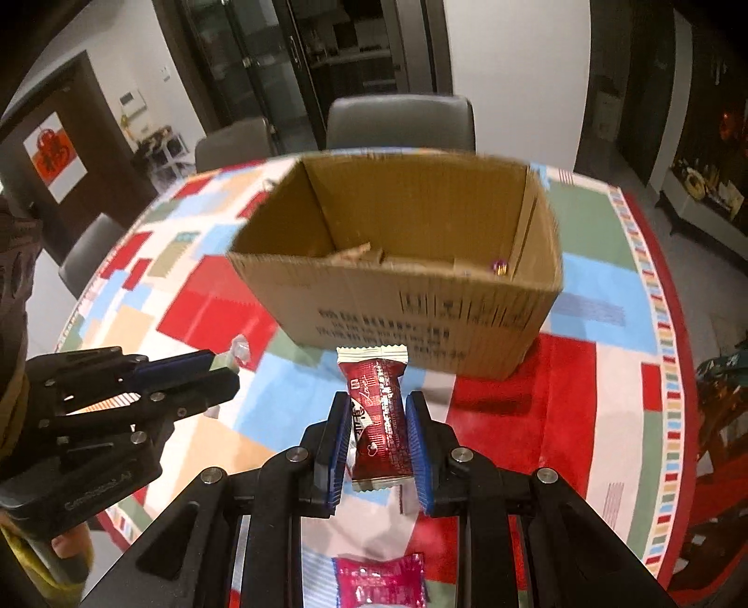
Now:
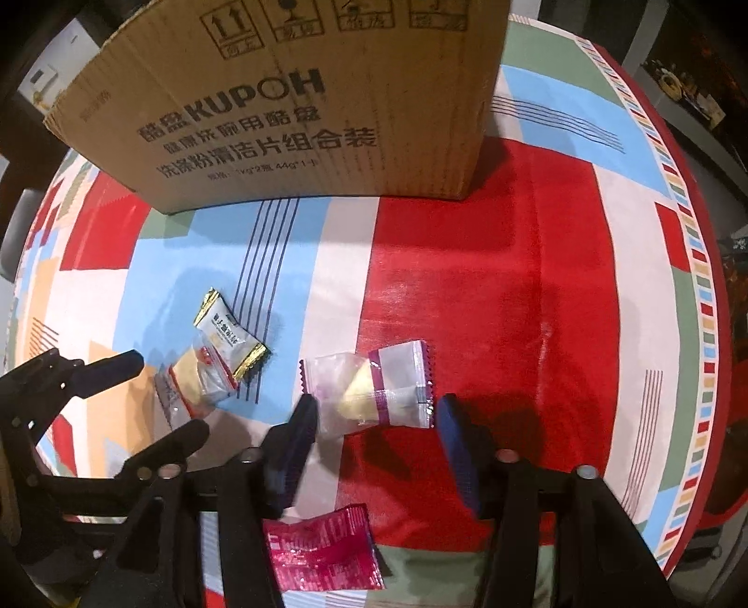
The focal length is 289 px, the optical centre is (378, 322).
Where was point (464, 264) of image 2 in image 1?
[500, 422]
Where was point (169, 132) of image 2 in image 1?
[342, 319]
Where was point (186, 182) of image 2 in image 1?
[332, 339]
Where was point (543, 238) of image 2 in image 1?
[550, 405]
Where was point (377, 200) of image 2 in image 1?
[454, 377]
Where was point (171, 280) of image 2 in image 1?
[303, 397]
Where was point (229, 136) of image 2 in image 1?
[382, 335]
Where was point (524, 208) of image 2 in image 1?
[541, 385]
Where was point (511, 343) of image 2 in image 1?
[520, 468]
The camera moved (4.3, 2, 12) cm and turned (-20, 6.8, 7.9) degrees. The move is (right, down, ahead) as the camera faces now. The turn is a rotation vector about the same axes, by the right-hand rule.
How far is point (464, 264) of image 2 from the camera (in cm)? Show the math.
Match in image 1: (500, 422)
Lens distortion: too large to triangulate
Depth by eye: about 14.9 cm
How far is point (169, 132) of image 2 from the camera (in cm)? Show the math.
Match in image 1: (342, 319)
Lens distortion: too large to triangulate
Depth by eye: about 9.0 cm
